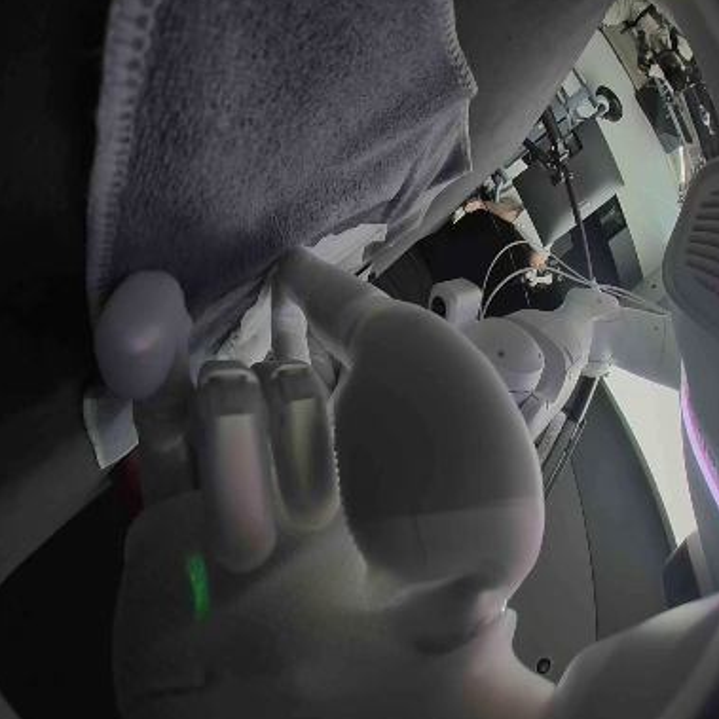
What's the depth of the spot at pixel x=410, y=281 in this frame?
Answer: Approx. 79.4 inches
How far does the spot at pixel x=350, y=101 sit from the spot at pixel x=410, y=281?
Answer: Approx. 80.8 inches
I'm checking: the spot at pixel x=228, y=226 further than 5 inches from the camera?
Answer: No
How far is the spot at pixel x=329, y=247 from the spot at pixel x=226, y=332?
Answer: Approx. 3.1 inches
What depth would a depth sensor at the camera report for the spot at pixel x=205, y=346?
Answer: Approx. 5.3 inches
